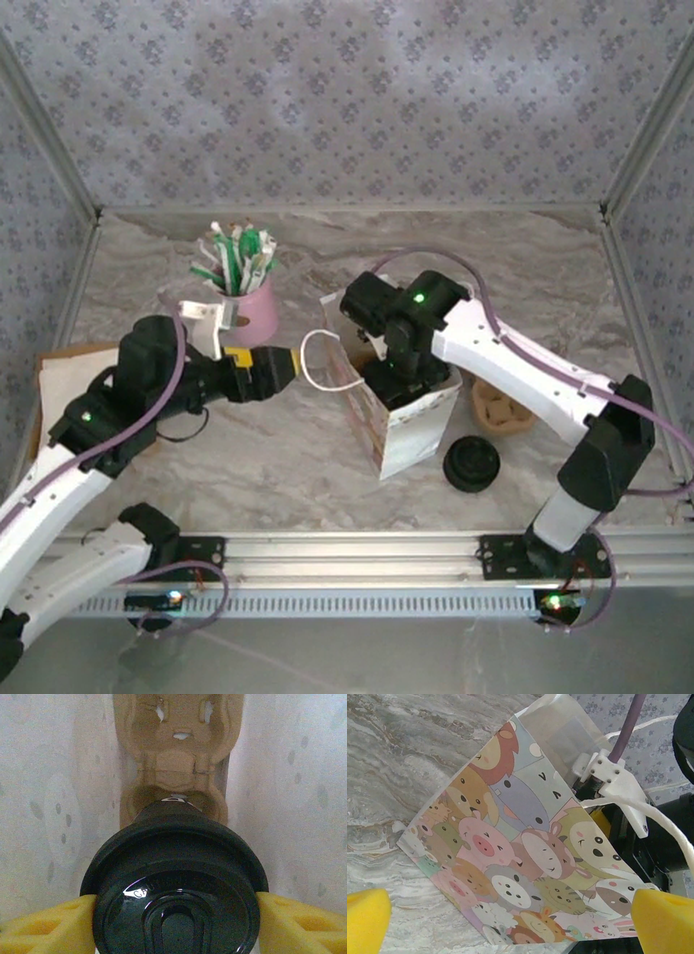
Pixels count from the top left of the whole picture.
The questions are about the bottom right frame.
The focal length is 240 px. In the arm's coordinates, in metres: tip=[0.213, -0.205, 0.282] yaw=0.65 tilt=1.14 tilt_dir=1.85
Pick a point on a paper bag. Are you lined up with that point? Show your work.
Paper bag: at (516, 866)
Spot straight below the gripper: (367, 941)
Offset right in the picture ≈ 0.081 m
Offset up in the picture ≈ 0.059 m
Picture right, in the arm's axes = (cos(yaw), sin(yaw)) = (cos(0.65), sin(0.65)) = (0.796, 0.605)
Picture up, in the arm's axes = (-sin(yaw), cos(yaw)) = (-0.605, 0.796)
Move = offset right · picture right + offset up · picture up = 0.081 · (0.796, 0.605) + 0.059 · (-0.605, 0.796) = (0.029, 0.096) m
Goal = tip + move = (0.213, -0.205) + (0.029, 0.096) = (0.242, -0.109) m
Length of the move = √(0.029² + 0.096²) = 0.100 m
Lined up (within 0.02 m)? 0.100 ≥ 0.02, so no
